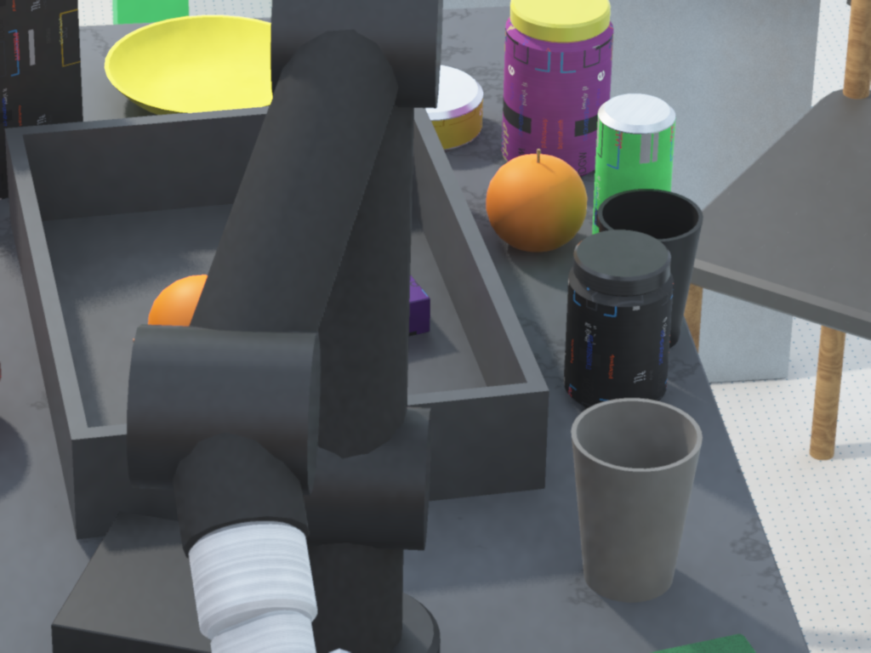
Determine the physical width of the cup at 633,494. Around 0.07 metres
Need the cup at 633,494's length. Around 0.12 metres
Distance of the jar at 556,79 from the lens? Around 2.42 metres
